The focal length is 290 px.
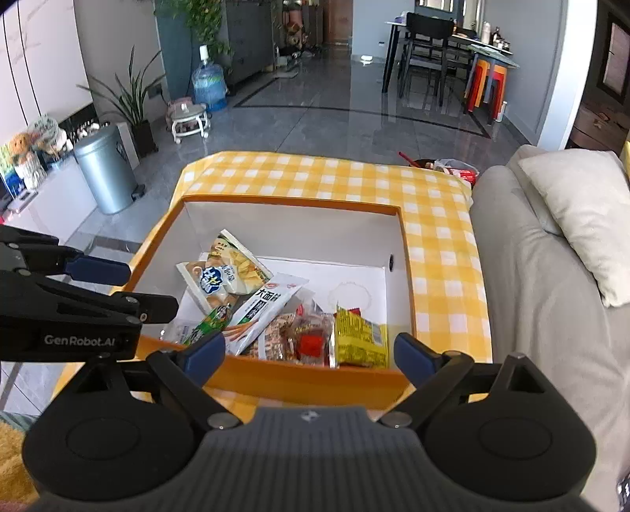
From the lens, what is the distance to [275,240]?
1.376 feet

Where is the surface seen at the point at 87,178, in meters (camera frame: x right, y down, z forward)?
(-1.074, -0.423, 1.072)

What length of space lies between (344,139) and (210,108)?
1193mm

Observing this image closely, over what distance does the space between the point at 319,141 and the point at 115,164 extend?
113.4 centimetres

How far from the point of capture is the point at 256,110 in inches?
80.97

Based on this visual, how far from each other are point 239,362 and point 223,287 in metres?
0.14

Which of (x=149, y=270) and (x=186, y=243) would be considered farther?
(x=186, y=243)

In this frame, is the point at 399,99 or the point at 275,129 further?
the point at 399,99

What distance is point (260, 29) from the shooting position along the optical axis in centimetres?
243.6

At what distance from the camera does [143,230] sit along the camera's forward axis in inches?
44.37

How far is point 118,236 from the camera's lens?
1.11 metres

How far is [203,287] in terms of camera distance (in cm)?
35.0

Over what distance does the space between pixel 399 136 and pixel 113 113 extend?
74.59 inches

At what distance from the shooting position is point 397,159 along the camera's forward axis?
151.2cm

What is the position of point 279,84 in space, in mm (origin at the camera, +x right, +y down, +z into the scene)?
(-327, -1867, 2619)

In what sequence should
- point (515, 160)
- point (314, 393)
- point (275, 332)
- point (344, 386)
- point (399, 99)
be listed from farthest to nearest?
point (399, 99) > point (515, 160) > point (275, 332) > point (314, 393) > point (344, 386)

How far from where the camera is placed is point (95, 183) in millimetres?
1092
